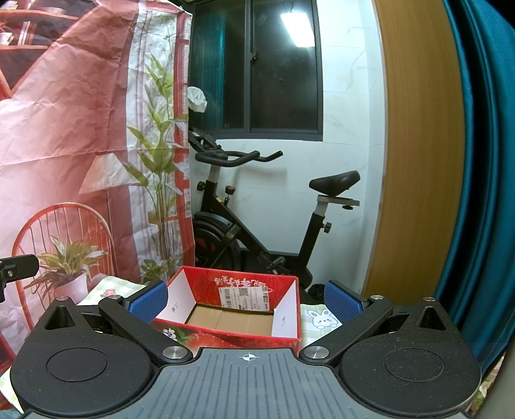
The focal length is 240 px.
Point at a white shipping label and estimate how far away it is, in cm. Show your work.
Location: (253, 298)
Opposite edges: (220, 299), (268, 298)
Size in the image = √((268 − 220)² + (299 − 298)²) = 48 px
Actual size ≈ 13.2 cm
Distance from the camera = focal length × actual size / size in the image = 240 × 13.2 / 48 = 66.0 cm
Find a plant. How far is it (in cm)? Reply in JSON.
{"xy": [72, 259], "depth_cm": 63.1}
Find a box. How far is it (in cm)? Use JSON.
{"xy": [213, 309], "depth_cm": 64.6}
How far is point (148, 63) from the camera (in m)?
0.779
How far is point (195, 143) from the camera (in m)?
1.156
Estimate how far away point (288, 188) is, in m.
1.426
